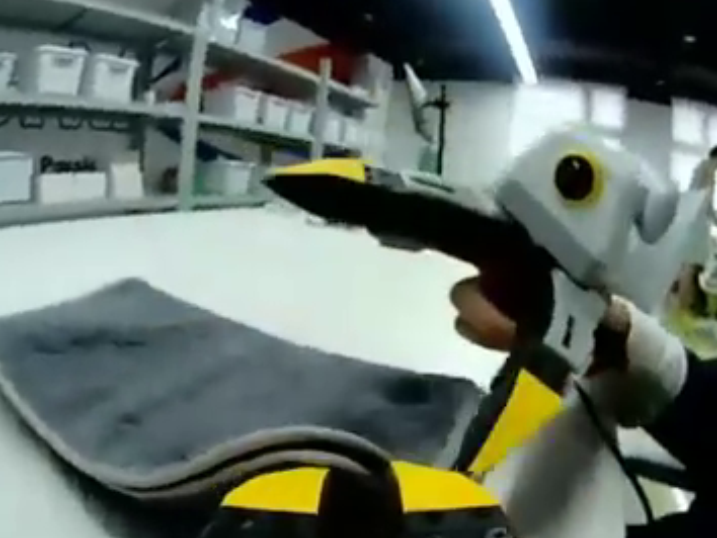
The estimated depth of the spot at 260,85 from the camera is 3.87 meters.
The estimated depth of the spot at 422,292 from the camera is 0.60 meters.
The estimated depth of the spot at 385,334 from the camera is 0.42 meters.
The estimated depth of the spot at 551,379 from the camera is 0.16 meters.
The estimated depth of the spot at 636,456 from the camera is 0.33 meters.
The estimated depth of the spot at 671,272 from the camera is 0.82 meters.
